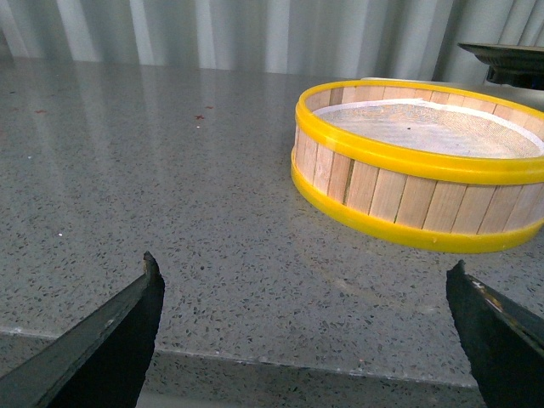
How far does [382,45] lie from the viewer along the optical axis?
723 millimetres

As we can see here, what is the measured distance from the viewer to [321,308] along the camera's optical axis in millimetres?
182

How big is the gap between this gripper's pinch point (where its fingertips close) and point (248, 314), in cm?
8.6

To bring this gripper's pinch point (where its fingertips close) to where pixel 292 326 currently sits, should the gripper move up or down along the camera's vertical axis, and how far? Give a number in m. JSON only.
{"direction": "down", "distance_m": 0.039}

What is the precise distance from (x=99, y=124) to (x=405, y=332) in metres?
0.413

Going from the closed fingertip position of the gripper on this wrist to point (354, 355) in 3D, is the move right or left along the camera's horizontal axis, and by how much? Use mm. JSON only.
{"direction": "right", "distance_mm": 30}

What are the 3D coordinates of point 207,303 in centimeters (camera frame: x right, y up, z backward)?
(-3.4, -5.1, -18.3)

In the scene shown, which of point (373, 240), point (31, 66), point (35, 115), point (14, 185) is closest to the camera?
point (373, 240)

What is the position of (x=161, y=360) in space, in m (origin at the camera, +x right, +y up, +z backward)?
(-0.053, -0.073, -0.162)

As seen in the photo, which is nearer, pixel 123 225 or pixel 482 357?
pixel 482 357

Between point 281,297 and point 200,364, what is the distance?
54 millimetres

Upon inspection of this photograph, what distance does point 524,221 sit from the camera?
0.225 metres

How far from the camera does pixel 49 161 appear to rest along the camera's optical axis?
325 millimetres

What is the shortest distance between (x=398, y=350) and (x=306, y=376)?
4.6 centimetres

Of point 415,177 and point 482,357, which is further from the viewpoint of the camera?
point 415,177

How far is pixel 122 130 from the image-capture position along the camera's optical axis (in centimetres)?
40.7

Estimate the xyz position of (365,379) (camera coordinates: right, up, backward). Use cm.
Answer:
(4.2, -7.8, -15.3)

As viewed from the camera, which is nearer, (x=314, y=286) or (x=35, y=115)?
(x=314, y=286)

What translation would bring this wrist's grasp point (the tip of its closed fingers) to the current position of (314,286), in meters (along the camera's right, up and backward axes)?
(0.016, -0.023, -0.095)

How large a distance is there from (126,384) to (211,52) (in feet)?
2.490

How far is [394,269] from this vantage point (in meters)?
0.213

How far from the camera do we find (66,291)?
185 millimetres

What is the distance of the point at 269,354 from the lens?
158 millimetres

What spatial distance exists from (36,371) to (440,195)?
0.213 metres

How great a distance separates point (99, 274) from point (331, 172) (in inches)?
6.48

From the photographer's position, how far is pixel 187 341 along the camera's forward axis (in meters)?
0.163

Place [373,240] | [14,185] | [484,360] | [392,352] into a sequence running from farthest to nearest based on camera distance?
1. [14,185]
2. [373,240]
3. [392,352]
4. [484,360]
